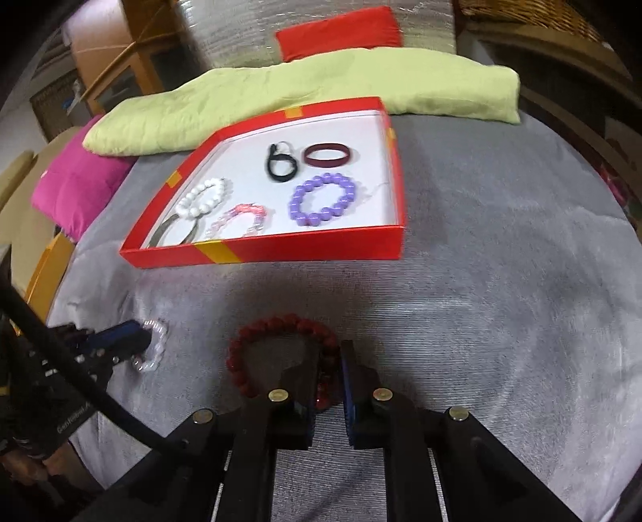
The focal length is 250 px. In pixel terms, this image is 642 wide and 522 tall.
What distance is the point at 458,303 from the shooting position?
128 mm

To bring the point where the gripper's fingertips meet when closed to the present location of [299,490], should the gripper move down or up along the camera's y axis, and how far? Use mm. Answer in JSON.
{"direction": "down", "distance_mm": 68}

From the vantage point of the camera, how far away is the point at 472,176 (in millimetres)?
191

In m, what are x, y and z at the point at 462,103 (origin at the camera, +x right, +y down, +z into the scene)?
(0.201, -0.265, 0.249)

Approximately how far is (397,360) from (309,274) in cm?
7.6

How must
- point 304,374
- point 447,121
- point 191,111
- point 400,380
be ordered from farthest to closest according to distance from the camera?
point 191,111 > point 447,121 > point 400,380 > point 304,374

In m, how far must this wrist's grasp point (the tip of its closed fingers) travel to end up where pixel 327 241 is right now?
0.062

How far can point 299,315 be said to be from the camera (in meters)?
0.143

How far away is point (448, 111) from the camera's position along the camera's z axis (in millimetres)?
270

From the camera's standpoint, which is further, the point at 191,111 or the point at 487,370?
the point at 191,111

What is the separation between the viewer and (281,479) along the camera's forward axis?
0.095 meters

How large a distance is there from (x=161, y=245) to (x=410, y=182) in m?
0.246

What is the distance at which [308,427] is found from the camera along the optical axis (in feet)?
0.218

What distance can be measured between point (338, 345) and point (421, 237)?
0.306ft

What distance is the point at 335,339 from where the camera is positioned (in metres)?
0.128

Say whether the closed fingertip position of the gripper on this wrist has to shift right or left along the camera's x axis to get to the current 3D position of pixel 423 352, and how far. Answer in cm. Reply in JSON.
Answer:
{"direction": "right", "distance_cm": 5.0}

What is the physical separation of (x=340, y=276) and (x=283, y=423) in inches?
3.97

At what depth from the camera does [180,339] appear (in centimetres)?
15.0

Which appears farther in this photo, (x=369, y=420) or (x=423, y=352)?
(x=423, y=352)

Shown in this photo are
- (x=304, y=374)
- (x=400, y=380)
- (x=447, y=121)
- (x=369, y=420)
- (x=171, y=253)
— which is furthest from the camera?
(x=447, y=121)

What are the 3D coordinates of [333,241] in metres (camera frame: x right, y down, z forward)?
(0.005, -0.024, 0.143)

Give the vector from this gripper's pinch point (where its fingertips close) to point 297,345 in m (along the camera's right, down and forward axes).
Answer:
(-0.016, -0.002, 0.004)

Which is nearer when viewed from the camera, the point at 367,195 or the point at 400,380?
the point at 400,380

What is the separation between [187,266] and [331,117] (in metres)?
0.273

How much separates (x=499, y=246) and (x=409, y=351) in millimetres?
106

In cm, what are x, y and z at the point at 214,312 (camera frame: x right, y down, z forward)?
(-7.6, 2.1, 15.6)

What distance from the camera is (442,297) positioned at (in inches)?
5.20
